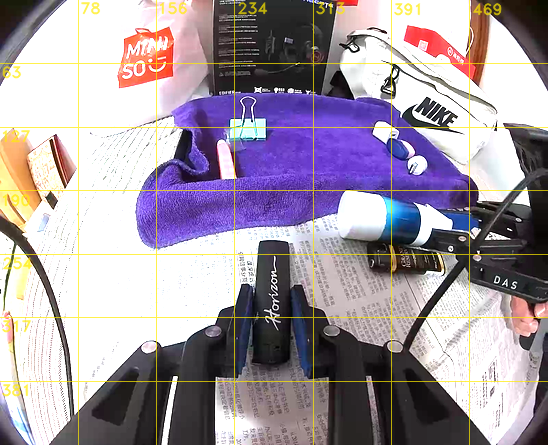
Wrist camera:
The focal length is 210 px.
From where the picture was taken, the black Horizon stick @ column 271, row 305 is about 4.4 inches away.
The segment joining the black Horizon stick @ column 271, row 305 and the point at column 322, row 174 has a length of 3.7 inches.
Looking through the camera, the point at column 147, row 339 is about 4.0 inches away.
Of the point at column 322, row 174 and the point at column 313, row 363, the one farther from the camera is the point at column 322, row 174.
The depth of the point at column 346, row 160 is 8.4 inches.
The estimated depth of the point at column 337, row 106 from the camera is 10.8 inches.
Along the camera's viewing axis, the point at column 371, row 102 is 11.3 inches out.
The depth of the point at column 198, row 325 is 4.4 inches.
